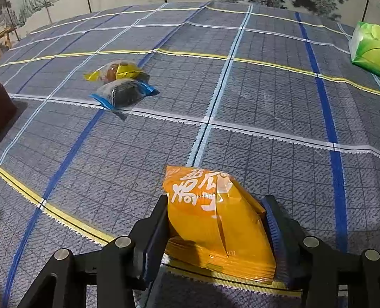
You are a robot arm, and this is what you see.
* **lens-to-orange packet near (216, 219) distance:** 9 cm
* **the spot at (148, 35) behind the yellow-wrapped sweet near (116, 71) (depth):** 10 cm
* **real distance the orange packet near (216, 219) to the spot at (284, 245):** 3 cm
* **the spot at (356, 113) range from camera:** 16 cm
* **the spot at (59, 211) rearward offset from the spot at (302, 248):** 6 cm
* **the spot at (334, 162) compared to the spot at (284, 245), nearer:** the spot at (284, 245)
